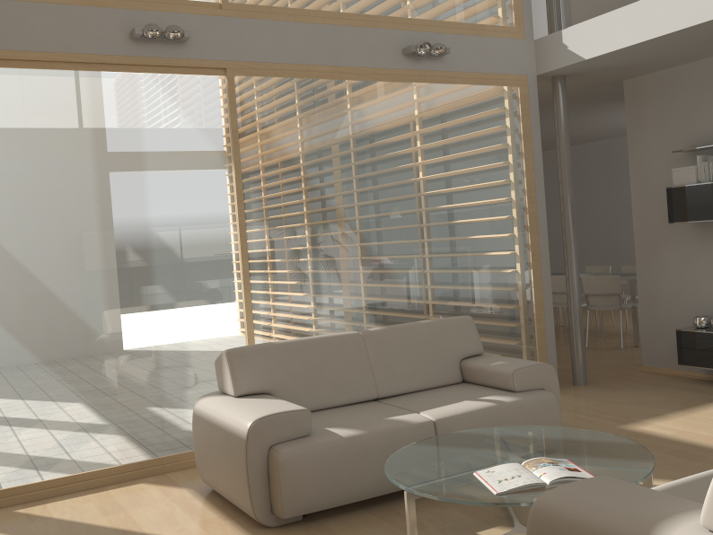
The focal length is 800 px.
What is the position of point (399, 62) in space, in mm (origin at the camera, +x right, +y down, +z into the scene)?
(328, -1577, 6083)

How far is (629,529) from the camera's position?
2214 millimetres

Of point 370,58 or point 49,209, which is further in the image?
point 370,58

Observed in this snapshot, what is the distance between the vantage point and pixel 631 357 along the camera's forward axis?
8.11m

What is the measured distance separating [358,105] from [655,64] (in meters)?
2.65

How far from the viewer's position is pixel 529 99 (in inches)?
264

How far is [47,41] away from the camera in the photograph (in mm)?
4870

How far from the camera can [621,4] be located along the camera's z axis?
7246mm

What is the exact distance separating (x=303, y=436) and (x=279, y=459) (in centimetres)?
23

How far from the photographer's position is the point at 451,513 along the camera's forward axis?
405cm

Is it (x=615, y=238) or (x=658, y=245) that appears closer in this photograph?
(x=658, y=245)

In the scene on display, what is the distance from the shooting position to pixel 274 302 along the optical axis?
5.58m

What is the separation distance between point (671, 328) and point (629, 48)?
2582 mm

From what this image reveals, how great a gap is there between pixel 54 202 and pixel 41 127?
1.51ft

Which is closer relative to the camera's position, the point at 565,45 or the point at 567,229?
the point at 565,45

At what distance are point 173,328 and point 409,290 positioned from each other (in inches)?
72.4

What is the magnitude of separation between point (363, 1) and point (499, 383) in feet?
9.91

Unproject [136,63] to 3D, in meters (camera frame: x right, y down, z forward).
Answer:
(-1.41, -1.32, 5.13)

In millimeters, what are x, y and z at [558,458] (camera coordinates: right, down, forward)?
(910, 857, 3579)

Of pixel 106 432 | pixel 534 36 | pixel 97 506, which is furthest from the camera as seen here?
pixel 534 36

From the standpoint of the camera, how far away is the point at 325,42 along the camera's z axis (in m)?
5.78

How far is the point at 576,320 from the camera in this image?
6.88 metres

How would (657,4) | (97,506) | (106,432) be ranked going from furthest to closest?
(657,4), (106,432), (97,506)
